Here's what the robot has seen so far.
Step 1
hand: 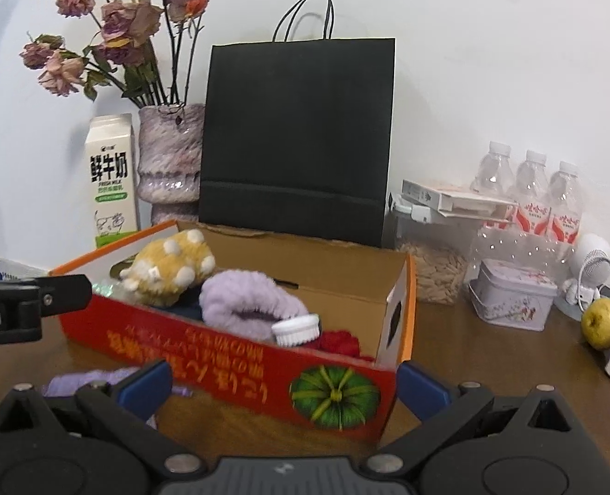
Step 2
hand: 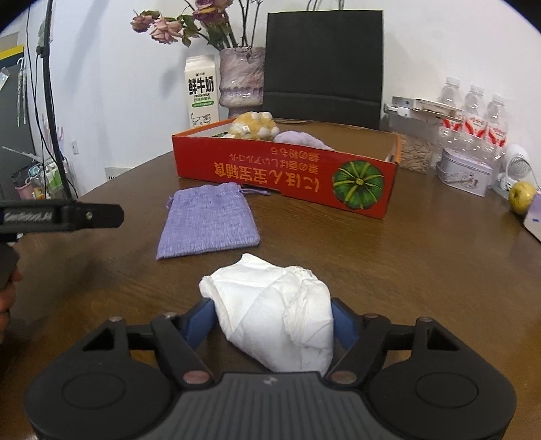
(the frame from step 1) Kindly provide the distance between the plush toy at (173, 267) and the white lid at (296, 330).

12.0 centimetres.

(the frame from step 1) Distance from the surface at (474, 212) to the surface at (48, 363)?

47.1 centimetres.

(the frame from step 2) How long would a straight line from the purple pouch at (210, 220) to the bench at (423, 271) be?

22.1 centimetres.

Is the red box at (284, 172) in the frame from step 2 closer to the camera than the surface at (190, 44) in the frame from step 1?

Yes.

